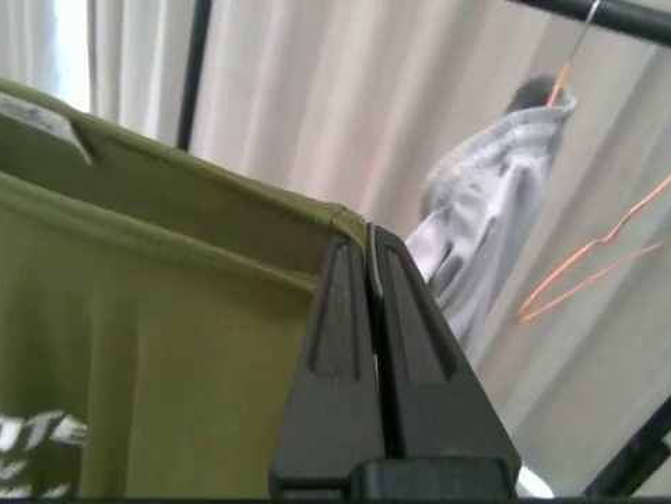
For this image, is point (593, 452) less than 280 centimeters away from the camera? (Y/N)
Y
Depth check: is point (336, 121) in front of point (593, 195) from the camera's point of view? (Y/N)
N
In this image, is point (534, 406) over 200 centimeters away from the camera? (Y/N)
N
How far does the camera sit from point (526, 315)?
119 centimeters
